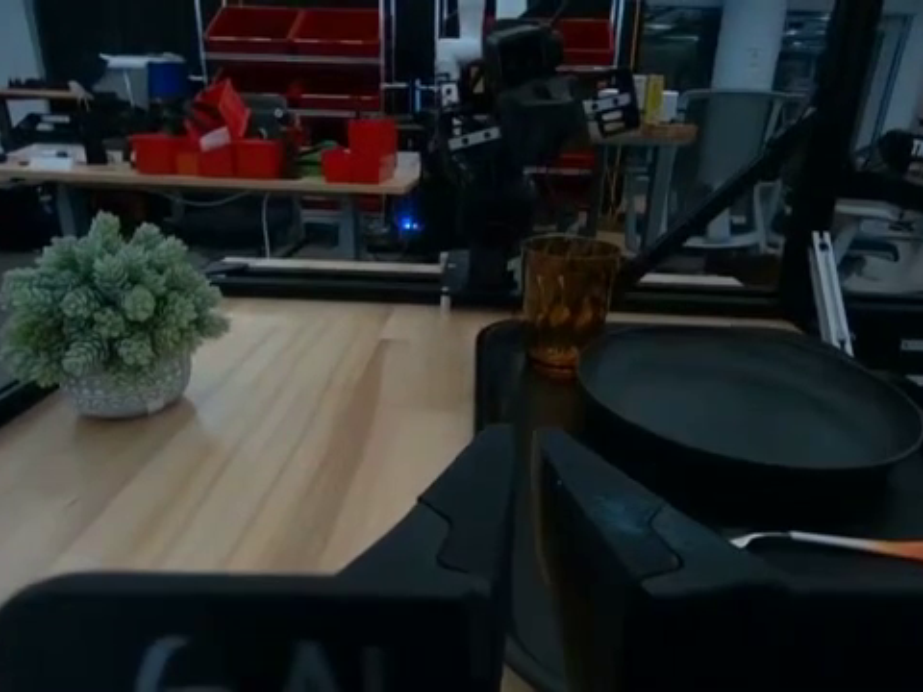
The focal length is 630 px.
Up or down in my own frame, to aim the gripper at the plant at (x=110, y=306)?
down

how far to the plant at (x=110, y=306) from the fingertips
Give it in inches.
15.8

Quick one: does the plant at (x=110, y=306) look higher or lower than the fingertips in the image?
higher

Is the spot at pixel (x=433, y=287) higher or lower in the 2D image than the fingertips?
higher

